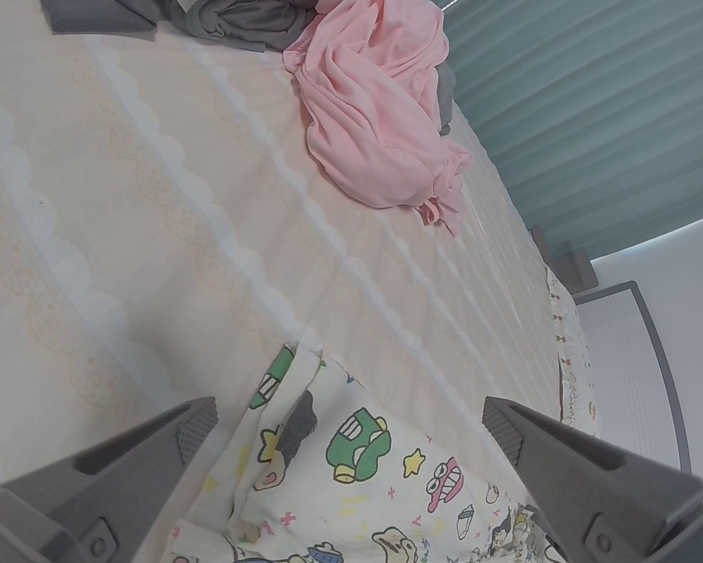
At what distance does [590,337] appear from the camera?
45.24 inches

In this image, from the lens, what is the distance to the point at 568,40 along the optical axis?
2.628ft

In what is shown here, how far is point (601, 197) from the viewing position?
1222 millimetres

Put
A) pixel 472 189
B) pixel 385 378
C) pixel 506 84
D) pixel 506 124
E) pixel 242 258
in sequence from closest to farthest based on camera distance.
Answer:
1. pixel 242 258
2. pixel 385 378
3. pixel 472 189
4. pixel 506 84
5. pixel 506 124

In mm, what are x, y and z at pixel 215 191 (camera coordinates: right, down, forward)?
(-81, -53, 154)

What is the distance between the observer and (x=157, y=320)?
0.371 ft

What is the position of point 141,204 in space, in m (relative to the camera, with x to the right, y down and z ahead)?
(-0.106, -0.038, 0.120)

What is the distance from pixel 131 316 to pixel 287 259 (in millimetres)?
98

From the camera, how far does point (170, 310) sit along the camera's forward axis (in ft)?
0.389

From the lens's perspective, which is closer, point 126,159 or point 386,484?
point 126,159

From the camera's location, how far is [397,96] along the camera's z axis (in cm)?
22.5

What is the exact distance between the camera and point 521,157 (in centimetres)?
127.4

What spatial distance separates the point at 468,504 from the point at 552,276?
1.180 metres

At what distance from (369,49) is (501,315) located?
0.453 metres

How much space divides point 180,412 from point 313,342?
106 mm

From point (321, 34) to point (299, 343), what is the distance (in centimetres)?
27.9

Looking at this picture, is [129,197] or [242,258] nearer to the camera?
[129,197]

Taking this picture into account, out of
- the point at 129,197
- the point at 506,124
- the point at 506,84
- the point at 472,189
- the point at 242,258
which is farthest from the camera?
the point at 506,124

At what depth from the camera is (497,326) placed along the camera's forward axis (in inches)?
17.29

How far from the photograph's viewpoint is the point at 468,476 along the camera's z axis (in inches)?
9.47

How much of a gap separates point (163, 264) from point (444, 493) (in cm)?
27.0

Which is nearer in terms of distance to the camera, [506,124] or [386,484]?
[386,484]

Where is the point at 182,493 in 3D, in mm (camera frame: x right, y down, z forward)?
(-72, 93, 96)
